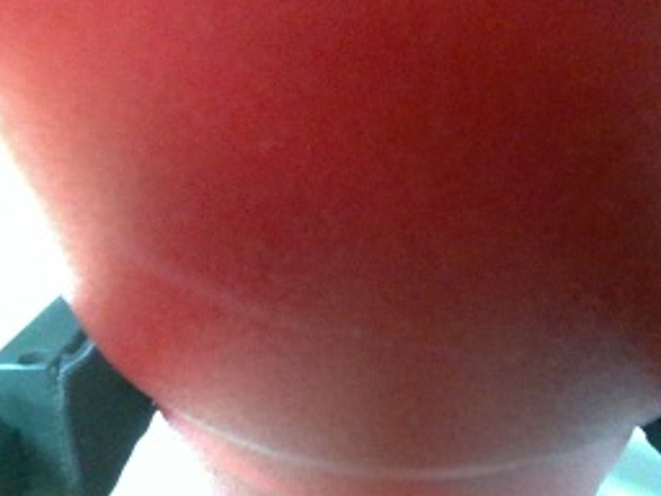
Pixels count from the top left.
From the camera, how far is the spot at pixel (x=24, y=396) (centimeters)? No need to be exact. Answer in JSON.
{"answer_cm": 6}

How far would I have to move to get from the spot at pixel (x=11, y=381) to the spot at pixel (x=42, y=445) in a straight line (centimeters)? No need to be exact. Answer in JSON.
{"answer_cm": 1}

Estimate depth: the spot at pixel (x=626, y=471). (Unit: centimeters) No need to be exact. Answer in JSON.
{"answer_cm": 15}

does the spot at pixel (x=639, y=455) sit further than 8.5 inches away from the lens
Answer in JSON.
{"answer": false}

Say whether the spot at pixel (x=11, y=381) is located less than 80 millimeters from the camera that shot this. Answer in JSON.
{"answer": true}

